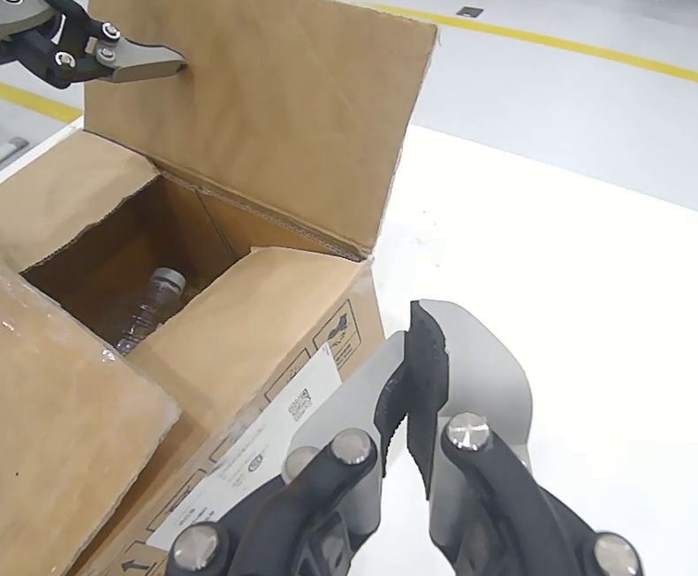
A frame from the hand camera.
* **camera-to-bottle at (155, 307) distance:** 41.0 centimeters
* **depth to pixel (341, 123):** 25.6 centimeters
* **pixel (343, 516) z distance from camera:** 7.8 centimeters
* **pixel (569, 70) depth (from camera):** 177.6 centimeters
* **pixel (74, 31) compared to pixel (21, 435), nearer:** Pixel (21, 435)
